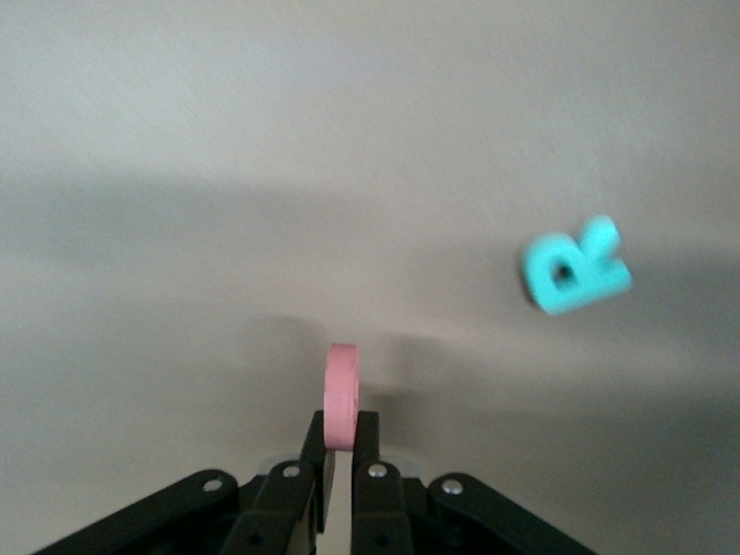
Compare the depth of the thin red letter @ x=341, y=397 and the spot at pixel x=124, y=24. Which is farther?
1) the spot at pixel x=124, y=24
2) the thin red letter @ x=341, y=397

1

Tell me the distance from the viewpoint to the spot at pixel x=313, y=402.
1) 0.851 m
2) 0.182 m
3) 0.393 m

2

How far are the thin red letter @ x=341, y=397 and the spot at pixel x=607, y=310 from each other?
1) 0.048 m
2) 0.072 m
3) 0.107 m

3

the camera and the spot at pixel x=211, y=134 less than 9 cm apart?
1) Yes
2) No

2

